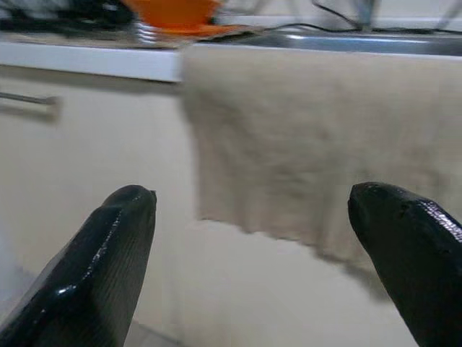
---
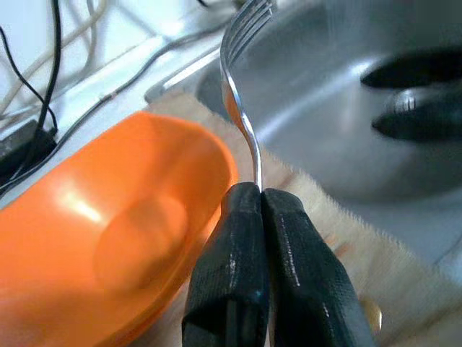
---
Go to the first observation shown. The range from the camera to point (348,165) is 31.1 cm.
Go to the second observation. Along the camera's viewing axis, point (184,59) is 46.2 cm out.
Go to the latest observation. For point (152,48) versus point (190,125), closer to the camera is point (190,125).
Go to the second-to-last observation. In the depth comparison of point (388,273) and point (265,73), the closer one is point (388,273).
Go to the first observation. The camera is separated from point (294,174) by 34.4 cm.
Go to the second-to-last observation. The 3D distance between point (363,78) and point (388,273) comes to 24.8 cm.
